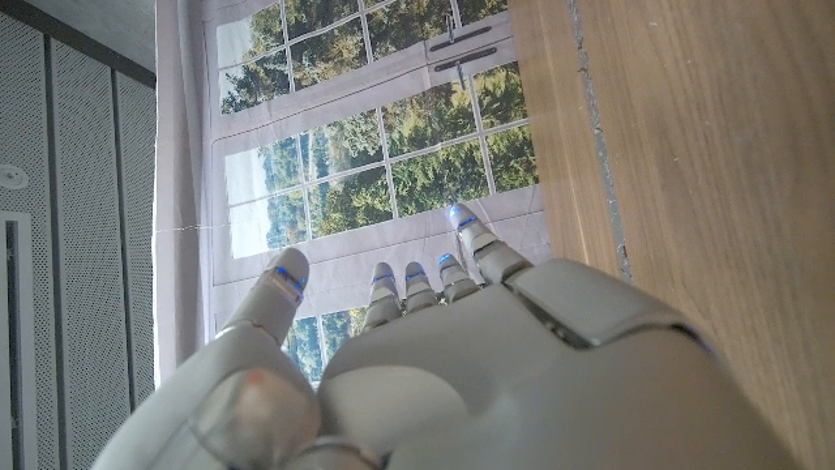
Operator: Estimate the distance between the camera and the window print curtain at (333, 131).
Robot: 65.0cm
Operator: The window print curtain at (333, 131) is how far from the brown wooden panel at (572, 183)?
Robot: 49.3cm
